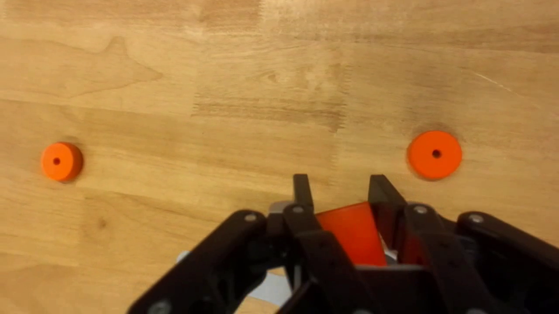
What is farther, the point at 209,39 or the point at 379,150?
the point at 209,39

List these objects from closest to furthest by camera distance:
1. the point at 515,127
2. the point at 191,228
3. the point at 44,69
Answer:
the point at 515,127
the point at 191,228
the point at 44,69

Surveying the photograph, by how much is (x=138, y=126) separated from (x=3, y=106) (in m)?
0.153

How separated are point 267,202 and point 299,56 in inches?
5.04

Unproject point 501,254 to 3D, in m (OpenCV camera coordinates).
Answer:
(0.073, 0.032, 0.106)

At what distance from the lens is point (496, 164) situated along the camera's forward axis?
0.245 m

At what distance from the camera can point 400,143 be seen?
0.257m

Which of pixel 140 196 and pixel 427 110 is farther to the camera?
pixel 140 196

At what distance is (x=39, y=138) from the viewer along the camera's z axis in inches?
12.48

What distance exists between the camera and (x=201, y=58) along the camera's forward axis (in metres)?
0.289

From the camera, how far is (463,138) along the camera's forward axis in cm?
24.9

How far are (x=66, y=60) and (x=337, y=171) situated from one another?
0.282 m

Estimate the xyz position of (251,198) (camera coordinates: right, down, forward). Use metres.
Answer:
(-0.025, 0.035, 0.277)

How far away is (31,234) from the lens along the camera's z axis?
31.6cm

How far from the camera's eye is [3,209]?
322mm

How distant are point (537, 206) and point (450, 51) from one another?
134mm

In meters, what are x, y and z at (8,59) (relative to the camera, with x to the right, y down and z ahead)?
(-0.277, -0.101, 0.326)

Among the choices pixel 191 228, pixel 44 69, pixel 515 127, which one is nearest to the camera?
pixel 515 127

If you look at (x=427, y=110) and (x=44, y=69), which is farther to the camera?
(x=44, y=69)

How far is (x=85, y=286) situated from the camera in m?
0.304

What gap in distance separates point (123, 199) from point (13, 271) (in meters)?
0.141

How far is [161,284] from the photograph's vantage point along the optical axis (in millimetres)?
86

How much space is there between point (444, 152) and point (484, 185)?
0.041m
